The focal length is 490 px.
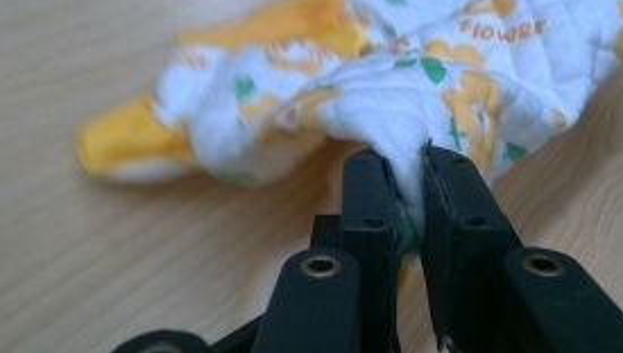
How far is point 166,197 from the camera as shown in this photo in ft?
0.744

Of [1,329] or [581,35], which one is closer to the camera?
[581,35]

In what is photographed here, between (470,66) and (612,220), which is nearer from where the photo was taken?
(470,66)

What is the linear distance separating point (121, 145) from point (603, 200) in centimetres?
22.9

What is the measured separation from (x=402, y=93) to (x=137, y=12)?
0.226 m

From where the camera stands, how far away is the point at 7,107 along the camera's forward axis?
0.831ft

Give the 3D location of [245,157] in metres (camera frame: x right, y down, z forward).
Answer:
(-0.023, -0.007, 0.181)

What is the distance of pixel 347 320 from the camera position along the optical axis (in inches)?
2.42

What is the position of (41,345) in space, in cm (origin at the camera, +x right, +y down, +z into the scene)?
(-9.7, 6.1, 18.9)

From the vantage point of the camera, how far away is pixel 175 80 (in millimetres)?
220

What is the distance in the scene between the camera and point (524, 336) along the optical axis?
0.062m

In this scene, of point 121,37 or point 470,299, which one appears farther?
point 121,37

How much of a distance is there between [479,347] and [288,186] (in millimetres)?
160

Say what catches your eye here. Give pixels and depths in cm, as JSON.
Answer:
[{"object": "cloth", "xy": [440, 69], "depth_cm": 14.6}]

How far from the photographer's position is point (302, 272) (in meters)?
0.071

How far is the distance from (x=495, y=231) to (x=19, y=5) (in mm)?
320

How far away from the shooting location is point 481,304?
7.6 cm

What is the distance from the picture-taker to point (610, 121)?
0.886 feet
